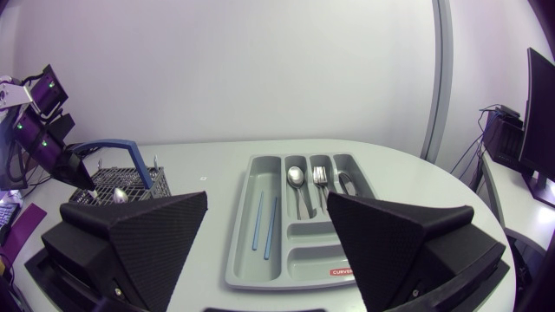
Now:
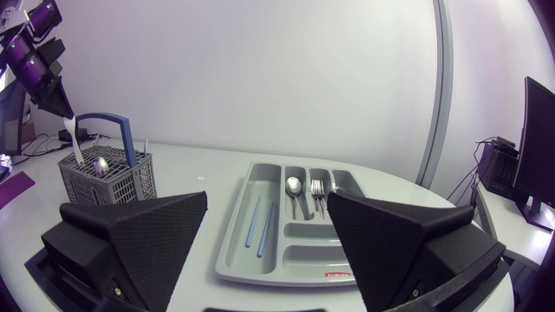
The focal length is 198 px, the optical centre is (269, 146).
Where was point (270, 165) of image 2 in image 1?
[269, 157]
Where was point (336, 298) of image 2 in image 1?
[340, 296]
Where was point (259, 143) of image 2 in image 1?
[258, 130]
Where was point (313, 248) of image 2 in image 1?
[317, 248]
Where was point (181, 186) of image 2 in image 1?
[184, 190]
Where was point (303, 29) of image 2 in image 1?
[288, 8]
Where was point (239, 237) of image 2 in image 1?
[246, 241]
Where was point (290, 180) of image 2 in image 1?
[291, 171]
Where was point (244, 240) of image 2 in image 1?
[251, 243]
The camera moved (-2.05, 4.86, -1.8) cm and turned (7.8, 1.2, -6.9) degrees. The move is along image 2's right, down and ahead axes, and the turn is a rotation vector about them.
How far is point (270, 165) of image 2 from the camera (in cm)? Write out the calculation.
Same point in image 1: (269, 157)
Lens distortion: small
Without the rotation = (269, 157) rotated by (-7.8, -1.2, 6.9) degrees = (262, 184)
Shift in y = 184 − 165 = 19 px
Pixels from centre = 184 − 146 = 38 px
Depth = (focal length × move down − pixels from centre × move ahead) / shift = (198 × 4.86 − 38 × (-1.8)) / 19 = (962.28 − (-68.4)) / 19 = 1030.68 / 19 = 54.2 cm
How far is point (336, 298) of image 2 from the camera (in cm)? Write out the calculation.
Same point in image 1: (340, 296)
Lens distortion: too large to triangulate
Depth by eye ≈ 20.7 cm
